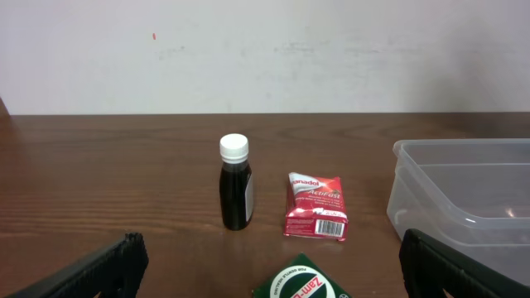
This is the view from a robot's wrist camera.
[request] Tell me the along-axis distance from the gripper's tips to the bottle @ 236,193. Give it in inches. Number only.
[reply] 6.7
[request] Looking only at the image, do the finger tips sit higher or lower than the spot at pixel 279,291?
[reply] higher
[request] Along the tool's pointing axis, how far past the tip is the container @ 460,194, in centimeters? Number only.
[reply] 20.3
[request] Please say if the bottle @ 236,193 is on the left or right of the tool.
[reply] left
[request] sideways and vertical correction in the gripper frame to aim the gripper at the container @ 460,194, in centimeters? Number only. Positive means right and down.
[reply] (24.2, 12.4)
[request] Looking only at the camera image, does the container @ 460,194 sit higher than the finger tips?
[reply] yes
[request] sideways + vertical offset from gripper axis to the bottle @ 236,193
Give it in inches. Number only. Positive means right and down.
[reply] (-1.3, 3.9)
